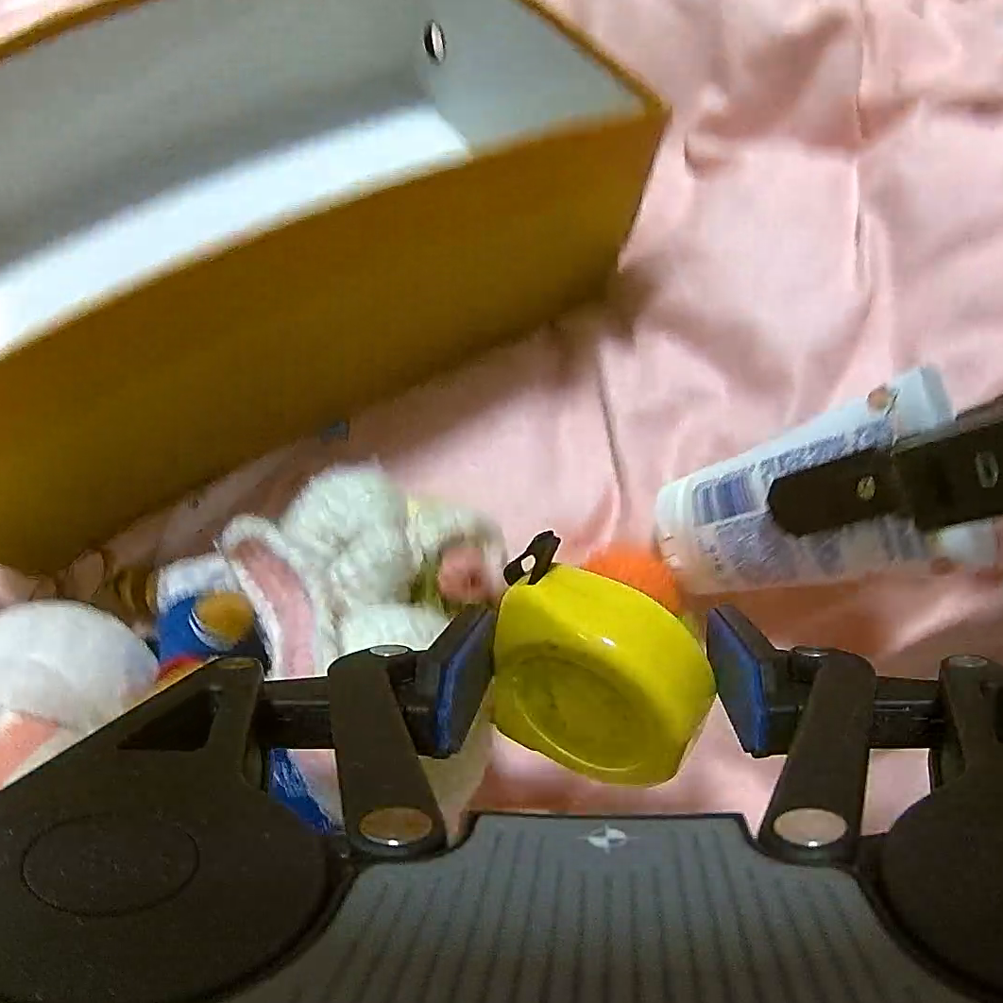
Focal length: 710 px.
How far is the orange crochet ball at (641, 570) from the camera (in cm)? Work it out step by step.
Physical span: about 3.3 cm
Edge pixels: (600, 550), (679, 590)
Span in the image = sqrt((679 - 600)^2 + (590 - 550)^2) = 89 px
Depth = focal length * physical span / span in the image = 710 * 3.3 / 89 = 26.3 cm
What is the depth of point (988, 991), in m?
0.037
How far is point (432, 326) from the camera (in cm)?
26.6
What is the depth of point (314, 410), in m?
0.256
